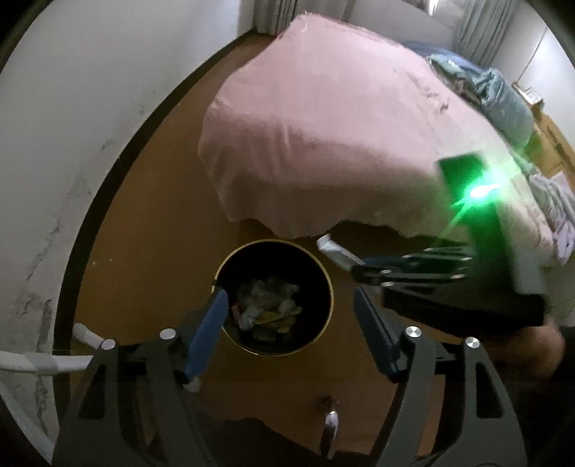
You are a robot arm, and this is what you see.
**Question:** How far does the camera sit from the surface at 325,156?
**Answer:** I'd estimate 36.9 cm.

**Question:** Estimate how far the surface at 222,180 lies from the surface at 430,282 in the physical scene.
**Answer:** ~42.1 cm

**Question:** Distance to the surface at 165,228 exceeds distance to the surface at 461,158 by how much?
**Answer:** Approximately 59.6 cm.

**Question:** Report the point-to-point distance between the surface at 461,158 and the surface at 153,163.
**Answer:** Roughly 100.1 cm in a straight line.

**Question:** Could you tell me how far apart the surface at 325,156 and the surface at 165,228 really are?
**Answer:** I'd say 59.1 cm.

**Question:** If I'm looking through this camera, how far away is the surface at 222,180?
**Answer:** Roughly 44.3 cm from the viewpoint.

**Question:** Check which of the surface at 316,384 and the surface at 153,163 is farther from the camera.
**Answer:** The surface at 153,163 is the farther one.

